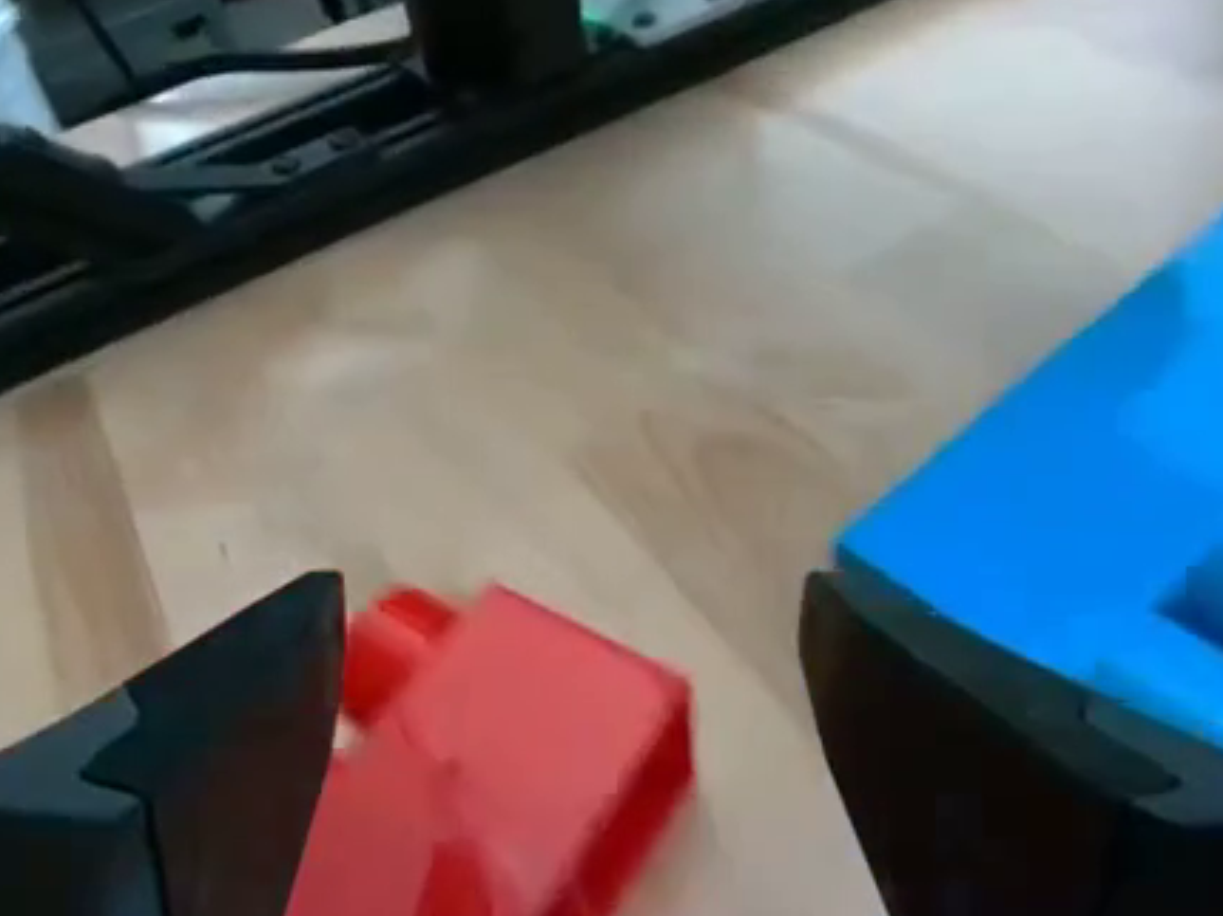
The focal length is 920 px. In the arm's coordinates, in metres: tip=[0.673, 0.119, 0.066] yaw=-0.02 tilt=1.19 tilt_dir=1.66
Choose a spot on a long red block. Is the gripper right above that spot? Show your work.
Long red block: at (496, 766)
Going straight down, the gripper lands at: (618, 739)
Error right in the picture ≈ -0.018 m
Error up in the picture ≈ -0.001 m
Picture right, in the arm's axes = (cos(yaw), sin(yaw)) = (cos(-0.02), sin(-0.02)) = (1.000, -0.020)
Picture up, in the arm's axes = (-sin(yaw), cos(yaw)) = (0.020, 1.000)
Move = error right × picture right + error up × picture up = -0.018 × (1.000, -0.020) + (-0.001) × (0.020, 1.000) = (-0.018, -0.001) m
New position = tip + move = (0.673, 0.119) + (-0.018, -0.001) = (0.655, 0.118) m
Length of the move = √((-0.018)² + (-0.001)²) = 0.018 m
Lined up (within 0.02 m)? 0.018 < 0.02, so yes
